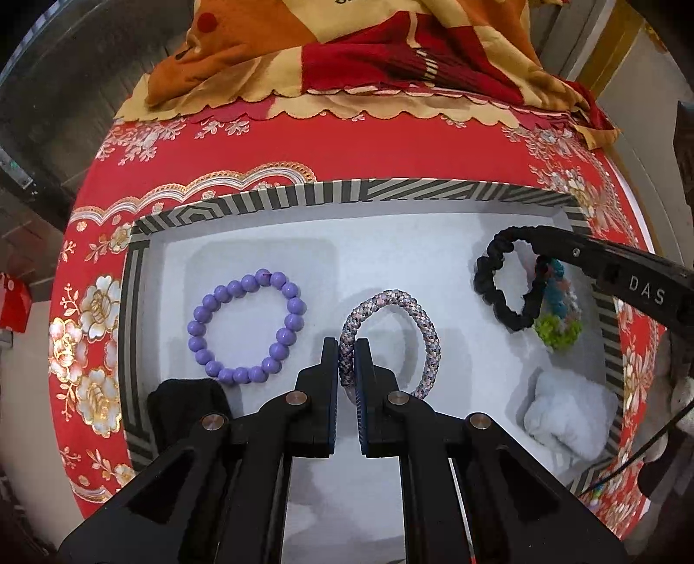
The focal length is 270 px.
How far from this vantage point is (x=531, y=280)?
0.163 m

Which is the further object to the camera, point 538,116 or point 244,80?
point 538,116

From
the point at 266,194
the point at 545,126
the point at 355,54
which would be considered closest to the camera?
the point at 266,194

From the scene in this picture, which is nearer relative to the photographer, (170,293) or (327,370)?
(327,370)

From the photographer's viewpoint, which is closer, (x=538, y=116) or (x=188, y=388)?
(x=188, y=388)

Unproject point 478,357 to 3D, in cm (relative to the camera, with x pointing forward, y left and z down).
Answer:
(14.7, -8.3, 4.6)

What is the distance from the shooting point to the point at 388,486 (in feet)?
0.403

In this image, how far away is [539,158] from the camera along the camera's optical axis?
0.693ft

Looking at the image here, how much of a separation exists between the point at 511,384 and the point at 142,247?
25.6 centimetres

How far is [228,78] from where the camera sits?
200mm

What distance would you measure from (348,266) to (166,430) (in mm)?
140

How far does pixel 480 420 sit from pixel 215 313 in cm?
14.7

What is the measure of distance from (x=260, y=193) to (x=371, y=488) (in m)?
0.181

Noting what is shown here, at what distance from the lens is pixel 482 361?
0.146 meters

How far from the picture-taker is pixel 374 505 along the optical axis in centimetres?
11.9

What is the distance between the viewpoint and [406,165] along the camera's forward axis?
0.192 metres

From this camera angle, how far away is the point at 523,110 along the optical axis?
0.233m

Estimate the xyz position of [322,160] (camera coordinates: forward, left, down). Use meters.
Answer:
(0.190, 0.016, -0.094)

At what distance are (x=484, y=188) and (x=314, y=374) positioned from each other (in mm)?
150

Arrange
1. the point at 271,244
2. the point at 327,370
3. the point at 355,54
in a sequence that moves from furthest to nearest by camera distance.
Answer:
the point at 355,54 → the point at 271,244 → the point at 327,370

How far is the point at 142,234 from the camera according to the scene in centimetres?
13.6

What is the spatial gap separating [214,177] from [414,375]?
20.3 cm

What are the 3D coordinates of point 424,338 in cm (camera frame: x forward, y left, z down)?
(13.3, -4.2, 2.8)
